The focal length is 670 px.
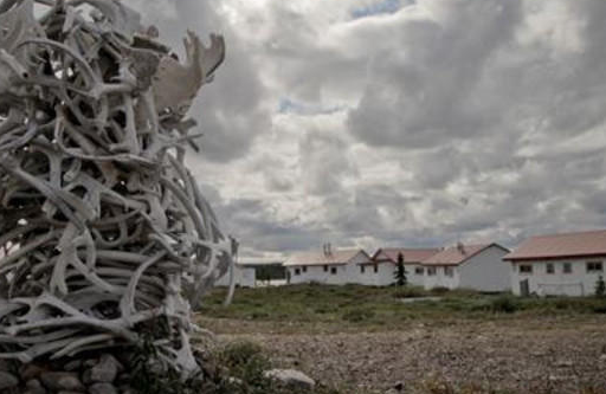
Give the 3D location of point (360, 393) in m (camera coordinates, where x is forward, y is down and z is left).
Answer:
(8.03, 2.29, -0.66)

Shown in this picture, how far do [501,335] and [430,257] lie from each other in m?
51.2

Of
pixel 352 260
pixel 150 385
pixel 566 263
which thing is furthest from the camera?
pixel 352 260

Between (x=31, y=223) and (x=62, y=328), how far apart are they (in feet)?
3.42

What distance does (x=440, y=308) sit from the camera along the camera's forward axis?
29.3m

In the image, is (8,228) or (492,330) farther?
(492,330)

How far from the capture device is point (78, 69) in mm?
6331

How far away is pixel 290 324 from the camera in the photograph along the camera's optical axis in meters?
20.4

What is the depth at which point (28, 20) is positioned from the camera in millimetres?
6319

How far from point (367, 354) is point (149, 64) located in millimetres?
7732

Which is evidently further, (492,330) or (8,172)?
(492,330)

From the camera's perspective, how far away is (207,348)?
34.8ft

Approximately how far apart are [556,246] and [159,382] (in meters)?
43.7

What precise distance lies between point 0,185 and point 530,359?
9479 millimetres

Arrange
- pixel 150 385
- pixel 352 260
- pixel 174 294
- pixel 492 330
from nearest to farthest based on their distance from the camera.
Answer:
pixel 150 385, pixel 174 294, pixel 492 330, pixel 352 260

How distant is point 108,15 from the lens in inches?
265

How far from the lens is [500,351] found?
12.9 m

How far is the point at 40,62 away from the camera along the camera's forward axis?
644 centimetres

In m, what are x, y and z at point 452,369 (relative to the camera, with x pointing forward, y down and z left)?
(10.77, 2.69, -2.33)

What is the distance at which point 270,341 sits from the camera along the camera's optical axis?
1443 centimetres

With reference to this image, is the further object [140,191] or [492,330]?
[492,330]

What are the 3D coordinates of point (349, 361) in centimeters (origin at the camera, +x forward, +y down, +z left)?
(1138, 273, -77)

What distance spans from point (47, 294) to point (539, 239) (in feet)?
152
